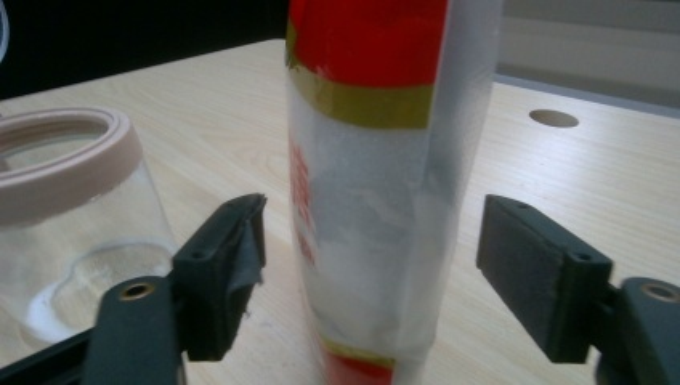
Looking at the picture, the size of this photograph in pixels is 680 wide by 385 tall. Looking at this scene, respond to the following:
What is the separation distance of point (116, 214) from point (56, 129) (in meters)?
0.065

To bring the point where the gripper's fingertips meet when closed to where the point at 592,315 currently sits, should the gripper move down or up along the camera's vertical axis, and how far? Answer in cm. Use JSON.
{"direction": "down", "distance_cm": 1.8}

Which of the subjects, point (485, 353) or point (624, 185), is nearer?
point (485, 353)

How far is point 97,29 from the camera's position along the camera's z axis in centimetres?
56.3

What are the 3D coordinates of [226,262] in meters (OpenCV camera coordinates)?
(-0.023, 0.015, 0.072)

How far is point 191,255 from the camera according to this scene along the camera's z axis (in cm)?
6.7

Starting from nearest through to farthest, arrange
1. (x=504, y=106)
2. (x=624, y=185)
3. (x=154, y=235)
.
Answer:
(x=154, y=235) → (x=624, y=185) → (x=504, y=106)

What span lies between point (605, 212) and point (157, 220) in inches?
11.23

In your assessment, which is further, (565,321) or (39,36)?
(39,36)

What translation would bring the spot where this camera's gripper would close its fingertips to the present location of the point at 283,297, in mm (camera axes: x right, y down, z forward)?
(-40, 51, 78)

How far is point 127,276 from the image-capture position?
16.5cm

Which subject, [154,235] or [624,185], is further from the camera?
[624,185]

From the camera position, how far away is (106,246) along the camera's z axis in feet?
0.501

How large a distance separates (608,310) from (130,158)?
0.173 metres

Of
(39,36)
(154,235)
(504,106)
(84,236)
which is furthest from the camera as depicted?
(39,36)

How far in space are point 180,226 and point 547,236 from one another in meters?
0.230

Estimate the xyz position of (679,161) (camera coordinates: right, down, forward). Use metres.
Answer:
(0.286, -0.026, 0.292)

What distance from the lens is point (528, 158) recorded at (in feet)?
0.997

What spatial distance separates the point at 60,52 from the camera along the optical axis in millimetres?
536

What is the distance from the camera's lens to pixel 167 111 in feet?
1.361

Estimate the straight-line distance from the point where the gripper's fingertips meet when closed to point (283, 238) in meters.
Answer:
0.129

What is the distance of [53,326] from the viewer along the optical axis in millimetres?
161

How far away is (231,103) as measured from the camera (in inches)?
16.94

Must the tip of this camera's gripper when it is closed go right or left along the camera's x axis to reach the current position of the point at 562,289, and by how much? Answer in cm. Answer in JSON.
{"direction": "right", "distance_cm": 3.6}

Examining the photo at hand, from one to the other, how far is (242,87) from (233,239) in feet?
1.446

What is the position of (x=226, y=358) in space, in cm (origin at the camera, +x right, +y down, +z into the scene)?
(-5.3, 7.8, 16.4)

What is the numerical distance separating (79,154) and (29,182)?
0.060 ft
